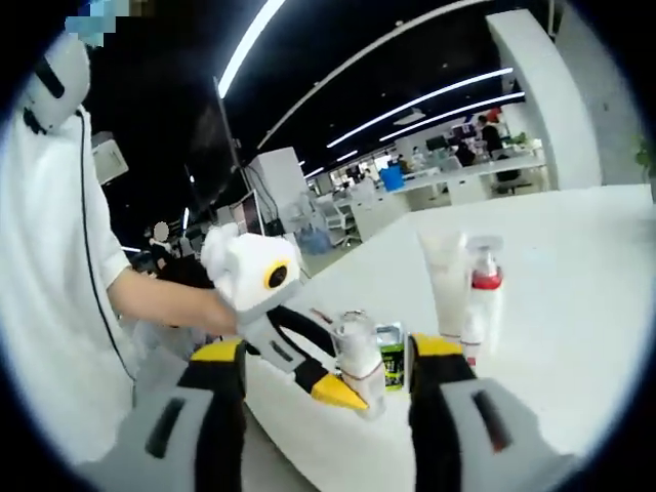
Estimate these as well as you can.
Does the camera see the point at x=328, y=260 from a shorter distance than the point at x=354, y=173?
yes
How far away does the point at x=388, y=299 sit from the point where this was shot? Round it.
That's 0.5 m.
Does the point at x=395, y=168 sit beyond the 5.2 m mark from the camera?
no
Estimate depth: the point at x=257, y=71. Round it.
It's 1.9 m away.
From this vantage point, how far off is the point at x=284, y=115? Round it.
I'd estimate 3.3 m.
